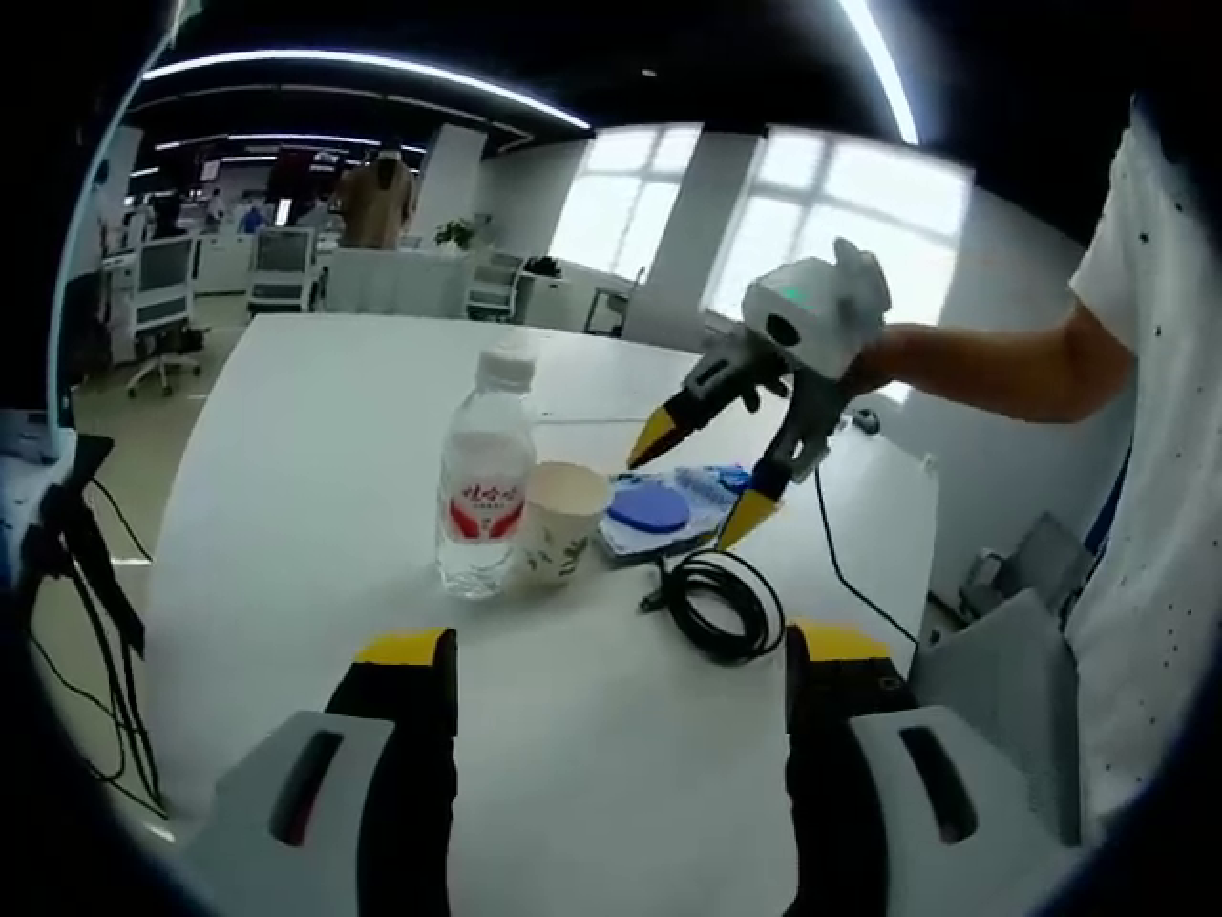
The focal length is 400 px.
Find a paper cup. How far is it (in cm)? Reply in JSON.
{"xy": [564, 522], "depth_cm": 27.0}
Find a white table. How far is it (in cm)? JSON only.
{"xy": [306, 419], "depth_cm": 37.1}
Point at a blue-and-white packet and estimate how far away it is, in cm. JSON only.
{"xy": [665, 511], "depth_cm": 44.4}
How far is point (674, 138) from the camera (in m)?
2.995
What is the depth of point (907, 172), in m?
1.712
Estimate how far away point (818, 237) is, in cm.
231.6
